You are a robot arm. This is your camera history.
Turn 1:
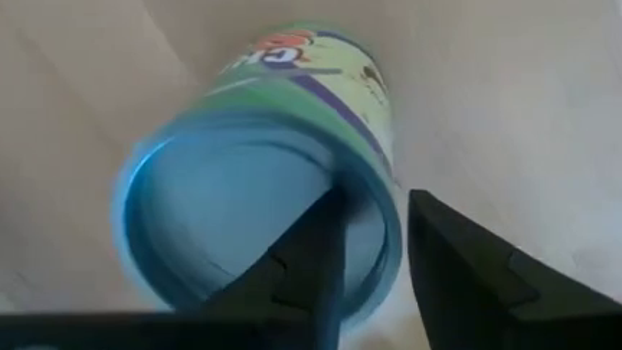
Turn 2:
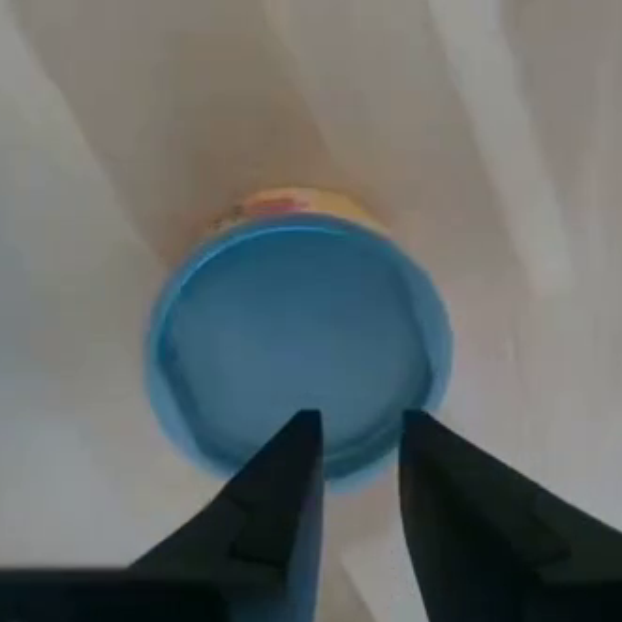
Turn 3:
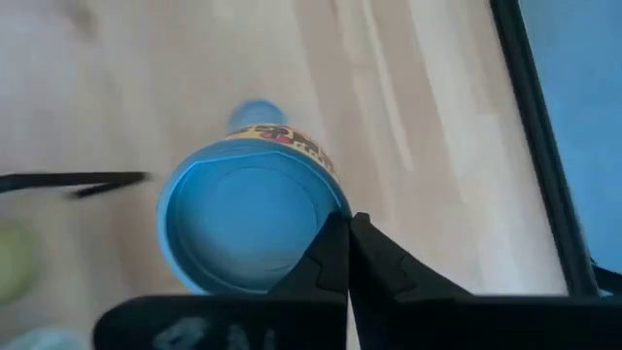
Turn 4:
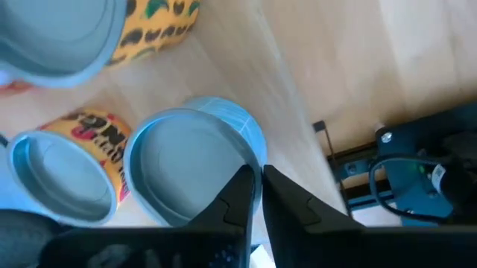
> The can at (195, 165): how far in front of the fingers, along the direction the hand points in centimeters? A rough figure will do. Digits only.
1
